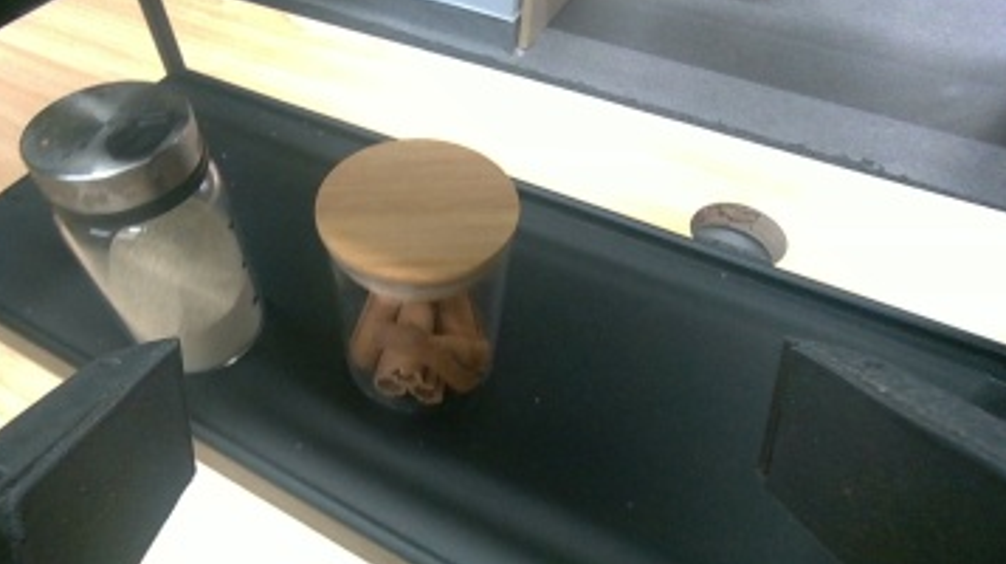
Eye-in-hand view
- If a tool sweeps the wooden lid @ 418,269 rightward in the camera image, does the wooden lid @ 418,269 get closer to the metal lid @ 111,145?
= no
- In a mirrored, selfie-style preview of this shot, which way from the metal lid @ 111,145 is the wooden lid @ 418,269: left or right?
= left
- If you crop this photo a little at a time from the top edge, which of the wooden lid @ 418,269 or the metal lid @ 111,145 gets cut off first?
= the metal lid
